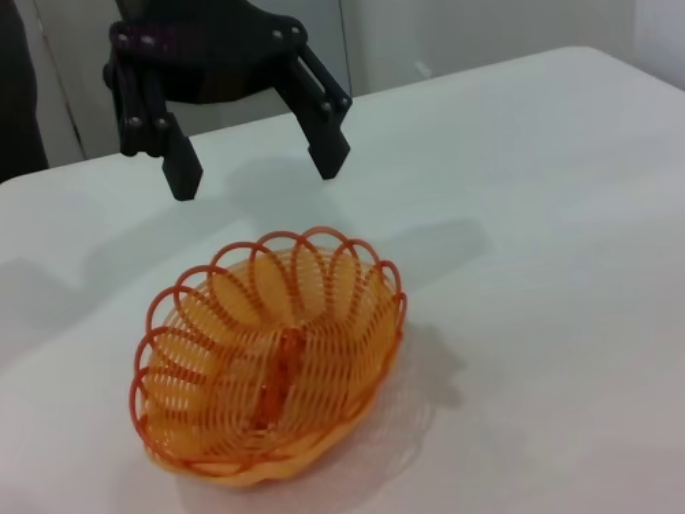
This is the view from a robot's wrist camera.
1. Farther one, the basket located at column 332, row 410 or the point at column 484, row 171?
The point at column 484, row 171, it's more distant.
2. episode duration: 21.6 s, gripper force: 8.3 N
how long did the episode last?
21.6 s
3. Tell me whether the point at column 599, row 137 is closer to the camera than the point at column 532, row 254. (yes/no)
no
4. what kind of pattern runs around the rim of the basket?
the rim has a row of overlapping loops, a bit like petals.
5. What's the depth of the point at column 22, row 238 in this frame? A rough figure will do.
Roughly 62 cm.
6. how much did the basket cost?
can't tell from the photo
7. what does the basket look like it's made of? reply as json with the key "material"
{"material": "woven plastic or wicker-like strands"}
